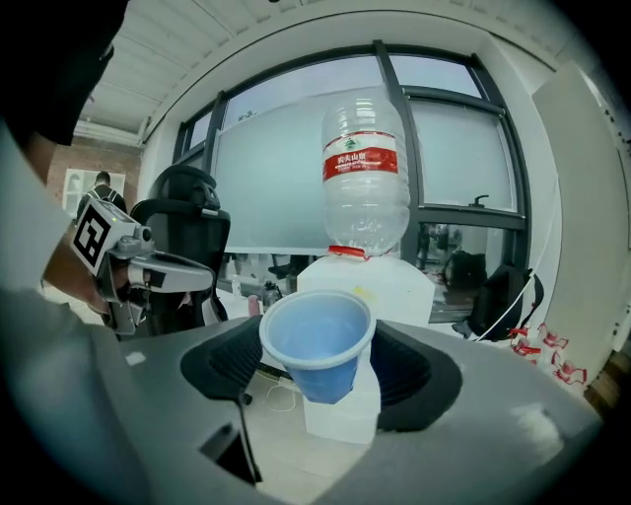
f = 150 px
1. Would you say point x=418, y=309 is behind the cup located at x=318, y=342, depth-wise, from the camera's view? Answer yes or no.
Yes.
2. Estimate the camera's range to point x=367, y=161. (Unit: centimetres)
27.8 cm.
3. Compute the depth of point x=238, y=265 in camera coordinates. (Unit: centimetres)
127.3 cm.
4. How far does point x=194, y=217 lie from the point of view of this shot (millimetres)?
408 mm.
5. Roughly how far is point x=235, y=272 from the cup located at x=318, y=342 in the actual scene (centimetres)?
143.0 cm.
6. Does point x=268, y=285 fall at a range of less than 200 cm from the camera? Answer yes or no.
Yes.
